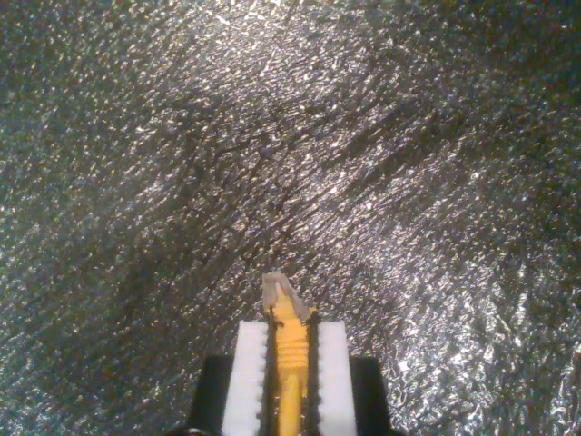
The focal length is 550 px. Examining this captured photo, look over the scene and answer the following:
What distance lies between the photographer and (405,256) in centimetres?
25.1

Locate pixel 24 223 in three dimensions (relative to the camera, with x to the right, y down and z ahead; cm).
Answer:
(-12.0, 0.3, 24.5)

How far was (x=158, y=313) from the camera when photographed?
0.816 ft

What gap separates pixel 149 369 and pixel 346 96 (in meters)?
0.151

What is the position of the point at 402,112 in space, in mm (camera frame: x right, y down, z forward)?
(47, -46, 247)

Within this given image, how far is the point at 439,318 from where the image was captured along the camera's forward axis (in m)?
0.253

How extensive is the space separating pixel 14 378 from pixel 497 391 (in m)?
0.218

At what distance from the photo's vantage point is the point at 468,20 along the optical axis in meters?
0.247

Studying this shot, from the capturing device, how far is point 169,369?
250mm

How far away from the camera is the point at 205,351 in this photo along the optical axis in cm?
25.0

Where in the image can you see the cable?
(288,363)

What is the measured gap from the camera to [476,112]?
0.815ft

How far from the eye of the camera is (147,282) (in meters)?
0.248

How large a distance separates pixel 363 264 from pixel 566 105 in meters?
0.115

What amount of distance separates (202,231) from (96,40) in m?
0.095
